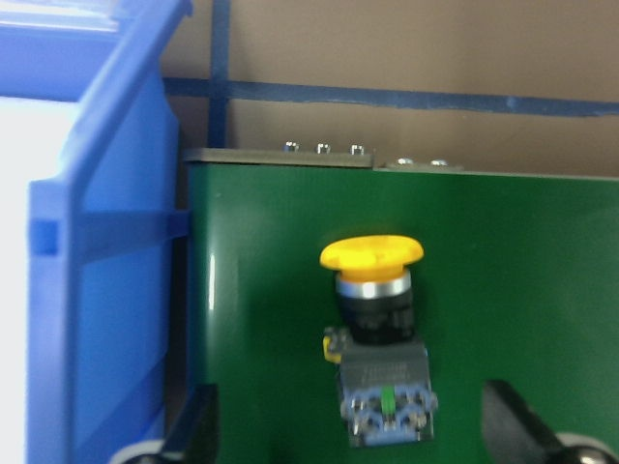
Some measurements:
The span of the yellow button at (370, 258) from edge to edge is 1.9 cm.
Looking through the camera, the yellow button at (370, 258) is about 17.9 cm away.
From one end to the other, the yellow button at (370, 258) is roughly 4.1 cm.
